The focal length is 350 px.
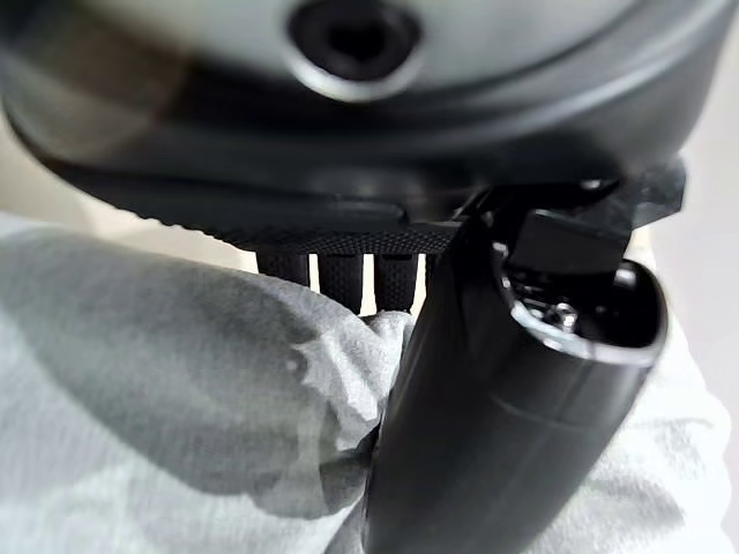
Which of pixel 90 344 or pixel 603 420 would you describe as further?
pixel 90 344

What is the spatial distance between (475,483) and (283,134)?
0.075 metres

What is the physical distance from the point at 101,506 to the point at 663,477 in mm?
146

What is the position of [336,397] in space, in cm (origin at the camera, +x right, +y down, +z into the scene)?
(-1.2, 2.6, 8.5)

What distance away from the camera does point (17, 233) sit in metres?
0.098

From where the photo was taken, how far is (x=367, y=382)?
88 mm

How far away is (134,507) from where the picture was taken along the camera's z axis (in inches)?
3.36

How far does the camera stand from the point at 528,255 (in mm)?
66

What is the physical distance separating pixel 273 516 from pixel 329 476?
14 mm

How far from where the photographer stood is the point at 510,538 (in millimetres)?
79

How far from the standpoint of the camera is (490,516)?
0.076 metres

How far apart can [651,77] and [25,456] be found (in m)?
0.146

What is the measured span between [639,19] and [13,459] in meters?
0.145

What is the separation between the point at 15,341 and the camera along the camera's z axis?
88 millimetres

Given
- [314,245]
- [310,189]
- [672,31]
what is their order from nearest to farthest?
1. [672,31]
2. [310,189]
3. [314,245]

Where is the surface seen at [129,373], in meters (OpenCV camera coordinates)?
(-0.068, 0.022, 0.092)

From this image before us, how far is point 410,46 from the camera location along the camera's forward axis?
0.046 m

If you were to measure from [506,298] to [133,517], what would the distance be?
0.102 metres

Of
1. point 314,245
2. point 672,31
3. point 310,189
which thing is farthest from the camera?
point 314,245

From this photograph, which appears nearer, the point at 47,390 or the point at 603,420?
the point at 603,420

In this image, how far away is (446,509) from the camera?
0.260 ft

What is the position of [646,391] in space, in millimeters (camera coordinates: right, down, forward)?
(77, 30, 104)
